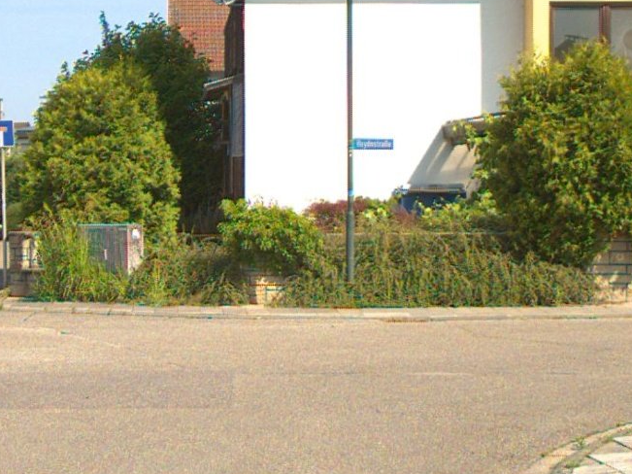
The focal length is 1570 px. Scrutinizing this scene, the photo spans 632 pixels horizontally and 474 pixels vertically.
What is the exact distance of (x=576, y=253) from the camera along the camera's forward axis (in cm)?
2232

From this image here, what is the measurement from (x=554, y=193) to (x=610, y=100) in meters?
1.42

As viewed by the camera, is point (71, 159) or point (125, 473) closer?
point (125, 473)

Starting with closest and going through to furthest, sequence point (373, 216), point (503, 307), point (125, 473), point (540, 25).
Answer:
1. point (125, 473)
2. point (503, 307)
3. point (373, 216)
4. point (540, 25)

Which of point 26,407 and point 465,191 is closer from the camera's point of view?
point 26,407

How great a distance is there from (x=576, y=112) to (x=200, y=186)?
13457 mm

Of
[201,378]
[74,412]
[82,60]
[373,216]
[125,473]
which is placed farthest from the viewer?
[82,60]

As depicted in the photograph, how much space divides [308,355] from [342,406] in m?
3.71

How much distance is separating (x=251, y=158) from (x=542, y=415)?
1819 cm

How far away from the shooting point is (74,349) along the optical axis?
15725 millimetres

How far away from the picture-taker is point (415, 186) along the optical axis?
28.5 metres

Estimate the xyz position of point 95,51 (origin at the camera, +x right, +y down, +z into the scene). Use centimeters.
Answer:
(-505, -404, 3564)

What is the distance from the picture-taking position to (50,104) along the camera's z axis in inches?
1175

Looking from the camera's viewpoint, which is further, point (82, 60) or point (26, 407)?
point (82, 60)

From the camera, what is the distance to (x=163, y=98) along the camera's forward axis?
3516cm

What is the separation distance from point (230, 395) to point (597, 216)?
1122cm

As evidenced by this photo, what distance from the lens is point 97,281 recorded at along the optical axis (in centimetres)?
2338

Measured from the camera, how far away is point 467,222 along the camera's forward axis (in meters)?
25.1

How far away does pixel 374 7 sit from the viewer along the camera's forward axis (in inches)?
1146

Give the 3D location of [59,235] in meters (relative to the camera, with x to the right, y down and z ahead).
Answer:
(-4.81, -0.03, 29.15)

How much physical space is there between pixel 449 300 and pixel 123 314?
453 centimetres

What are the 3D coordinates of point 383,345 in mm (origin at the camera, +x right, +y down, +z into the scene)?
(685, 1055, 16210)

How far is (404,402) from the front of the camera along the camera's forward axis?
38.4ft
